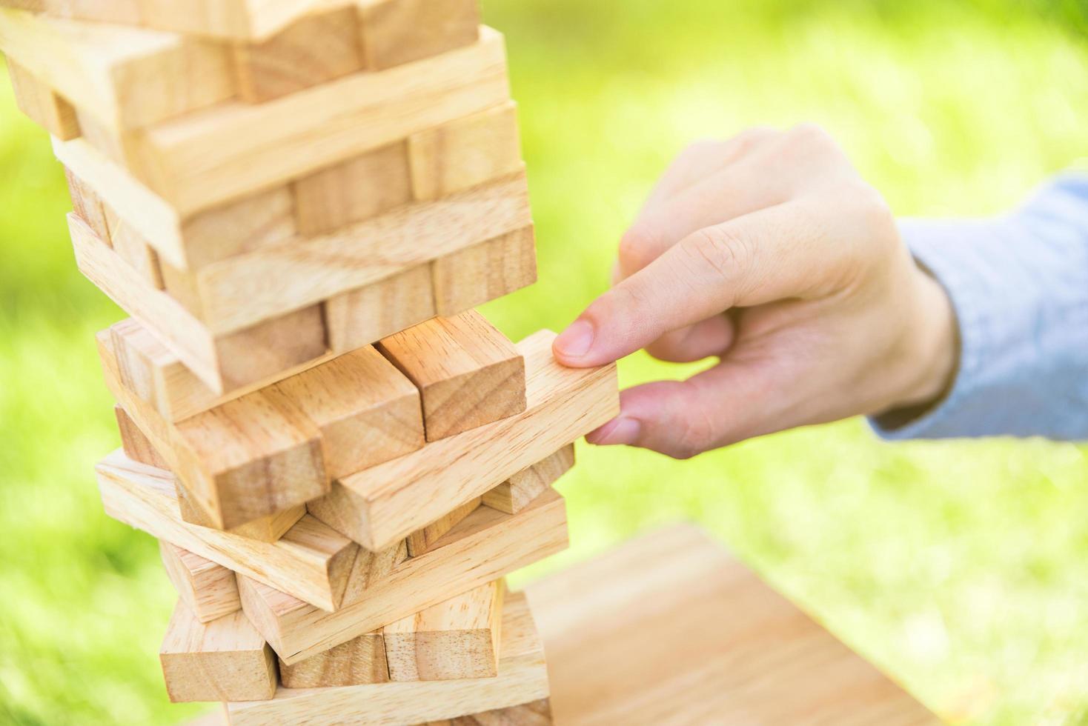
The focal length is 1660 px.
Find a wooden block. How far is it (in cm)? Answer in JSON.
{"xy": [314, 125], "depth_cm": 31.4}
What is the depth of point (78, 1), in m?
0.32
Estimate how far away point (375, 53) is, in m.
0.32
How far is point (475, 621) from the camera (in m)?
0.38
